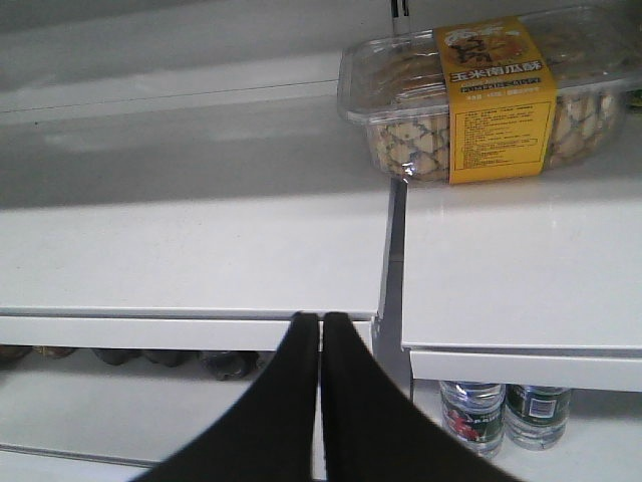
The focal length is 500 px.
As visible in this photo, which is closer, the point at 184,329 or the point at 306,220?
the point at 184,329

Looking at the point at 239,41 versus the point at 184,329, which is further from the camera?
the point at 239,41

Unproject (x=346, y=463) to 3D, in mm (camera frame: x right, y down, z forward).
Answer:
(3, 29, 62)

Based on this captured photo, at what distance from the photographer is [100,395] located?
0.66 meters

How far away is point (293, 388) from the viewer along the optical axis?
0.269ft

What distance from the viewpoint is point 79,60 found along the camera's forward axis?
25.85 inches

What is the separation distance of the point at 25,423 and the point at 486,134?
669mm

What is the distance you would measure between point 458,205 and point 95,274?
12.24 inches

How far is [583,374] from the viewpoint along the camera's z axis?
0.960 feet

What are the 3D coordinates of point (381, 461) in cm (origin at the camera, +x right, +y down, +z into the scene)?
(0.7, 2.9, 6.1)

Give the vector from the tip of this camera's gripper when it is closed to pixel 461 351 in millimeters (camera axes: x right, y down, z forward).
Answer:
(86, 47, 188)

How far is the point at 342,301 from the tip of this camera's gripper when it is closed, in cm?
22.8

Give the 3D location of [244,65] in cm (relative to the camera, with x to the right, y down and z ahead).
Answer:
(-9.8, -20.0, 60.9)

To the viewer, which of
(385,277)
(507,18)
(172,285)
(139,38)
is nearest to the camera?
(385,277)

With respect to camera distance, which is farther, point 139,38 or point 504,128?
point 139,38

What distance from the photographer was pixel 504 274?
0.34 m

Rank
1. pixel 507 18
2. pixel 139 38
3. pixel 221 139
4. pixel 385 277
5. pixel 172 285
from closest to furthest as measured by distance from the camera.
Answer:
1. pixel 385 277
2. pixel 172 285
3. pixel 507 18
4. pixel 221 139
5. pixel 139 38

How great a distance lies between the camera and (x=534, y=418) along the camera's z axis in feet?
1.47

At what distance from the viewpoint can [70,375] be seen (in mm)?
695

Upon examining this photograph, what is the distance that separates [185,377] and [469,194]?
44.7cm

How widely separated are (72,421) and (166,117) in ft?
1.34

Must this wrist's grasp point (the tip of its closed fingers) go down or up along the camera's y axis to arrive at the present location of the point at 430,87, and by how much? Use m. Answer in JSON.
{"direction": "up", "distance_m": 0.135}

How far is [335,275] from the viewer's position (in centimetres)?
36.8

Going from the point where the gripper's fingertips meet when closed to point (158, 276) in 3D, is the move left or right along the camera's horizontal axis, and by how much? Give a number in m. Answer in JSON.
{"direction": "left", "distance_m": 0.136}

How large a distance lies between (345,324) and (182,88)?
1.994ft

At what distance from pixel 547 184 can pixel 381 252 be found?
142mm

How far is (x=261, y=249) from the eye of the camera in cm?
40.7
